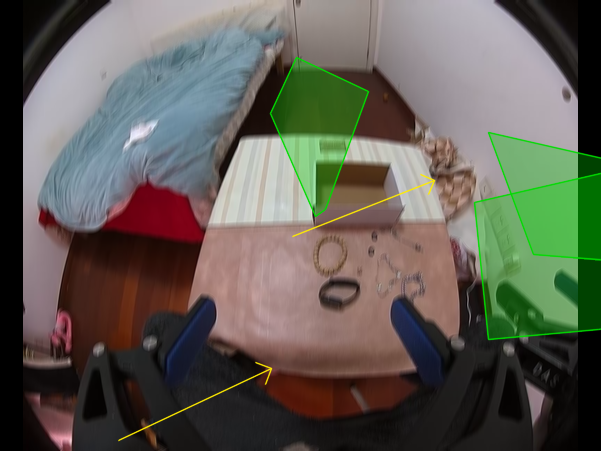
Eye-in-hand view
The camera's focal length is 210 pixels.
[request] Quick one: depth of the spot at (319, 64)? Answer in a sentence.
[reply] Along the camera's viewing axis, the spot at (319, 64) is 1855 millimetres out.
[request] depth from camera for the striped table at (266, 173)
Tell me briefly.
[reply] The striped table at (266, 173) sits 530 millimetres from the camera.
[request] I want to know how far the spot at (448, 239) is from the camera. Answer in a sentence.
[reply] By my estimate, the spot at (448, 239) is 419 millimetres from the camera.
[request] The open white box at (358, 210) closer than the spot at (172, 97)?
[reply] yes
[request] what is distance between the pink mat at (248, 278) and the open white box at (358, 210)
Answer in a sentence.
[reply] The estimated distance from the open white box at (358, 210) to the pink mat at (248, 278) is 250 millimetres.
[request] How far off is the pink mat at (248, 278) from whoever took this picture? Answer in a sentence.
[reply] The pink mat at (248, 278) is at a depth of 405 millimetres.
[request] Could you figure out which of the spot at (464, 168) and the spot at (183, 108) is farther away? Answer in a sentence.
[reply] Comparing how far the spot at (464, 168) and the spot at (183, 108) are from the camera, the farther is the spot at (464, 168).
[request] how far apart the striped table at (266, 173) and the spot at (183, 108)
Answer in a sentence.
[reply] Taking depth into account, the striped table at (266, 173) and the spot at (183, 108) are 352 millimetres apart.
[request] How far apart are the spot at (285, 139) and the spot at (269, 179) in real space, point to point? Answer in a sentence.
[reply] The spot at (269, 179) lies at a distance from the spot at (285, 139) of about 163 millimetres.
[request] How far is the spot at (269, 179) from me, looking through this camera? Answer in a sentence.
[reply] The z-distance from the camera to the spot at (269, 179) is 521 millimetres.
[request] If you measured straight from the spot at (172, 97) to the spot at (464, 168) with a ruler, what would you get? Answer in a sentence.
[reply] The estimated distance from the spot at (464, 168) to the spot at (172, 97) is 1285 millimetres.
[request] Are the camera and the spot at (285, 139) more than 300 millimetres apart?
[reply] yes
